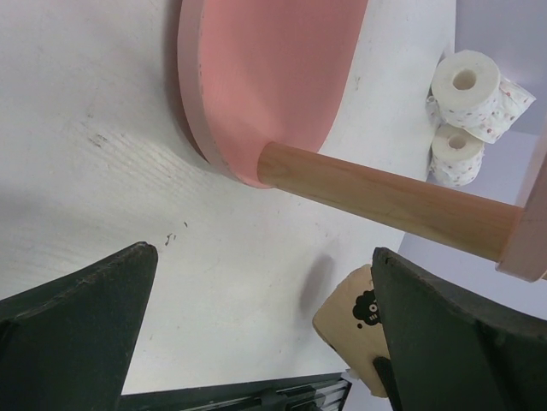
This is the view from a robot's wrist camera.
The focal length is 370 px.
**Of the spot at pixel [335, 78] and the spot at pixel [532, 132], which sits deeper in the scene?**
spot at pixel [532, 132]

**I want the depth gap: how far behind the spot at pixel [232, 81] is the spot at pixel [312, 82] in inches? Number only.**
2.8

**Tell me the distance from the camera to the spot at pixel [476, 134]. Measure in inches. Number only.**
30.6

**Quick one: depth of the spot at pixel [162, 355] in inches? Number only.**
10.8

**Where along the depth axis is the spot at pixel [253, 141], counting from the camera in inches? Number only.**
9.4

